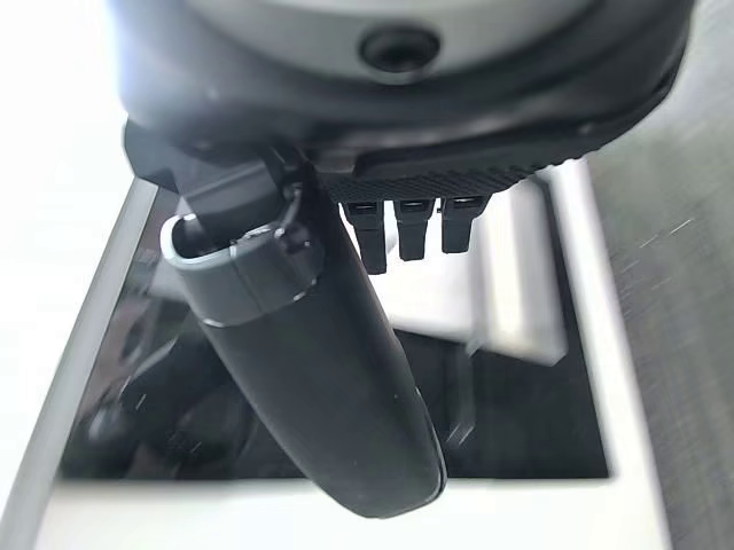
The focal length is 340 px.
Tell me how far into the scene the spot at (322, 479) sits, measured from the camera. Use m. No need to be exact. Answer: Approx. 0.08 m.
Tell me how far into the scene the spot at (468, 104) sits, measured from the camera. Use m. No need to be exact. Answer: Approx. 0.05 m.
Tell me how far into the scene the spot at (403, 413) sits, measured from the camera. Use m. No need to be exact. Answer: Approx. 0.08 m.
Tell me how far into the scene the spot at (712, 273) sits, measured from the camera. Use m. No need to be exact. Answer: Approx. 0.48 m.
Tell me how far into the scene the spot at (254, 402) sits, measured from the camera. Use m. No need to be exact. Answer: Approx. 0.07 m.
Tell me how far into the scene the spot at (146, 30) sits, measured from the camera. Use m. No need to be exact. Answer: Approx. 0.04 m.
